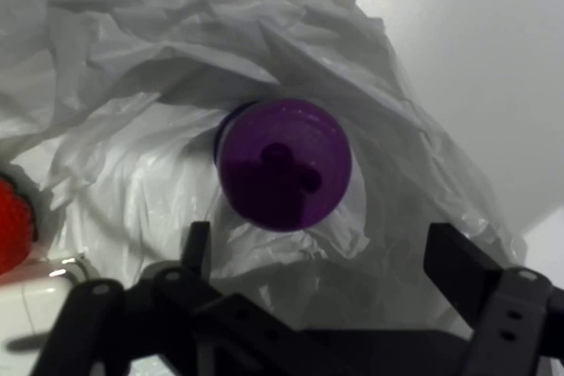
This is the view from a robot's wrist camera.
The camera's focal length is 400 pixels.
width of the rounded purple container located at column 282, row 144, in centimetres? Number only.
4.3
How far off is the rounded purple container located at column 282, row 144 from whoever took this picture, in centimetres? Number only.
12.7
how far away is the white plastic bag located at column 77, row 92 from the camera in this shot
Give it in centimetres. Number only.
14.1
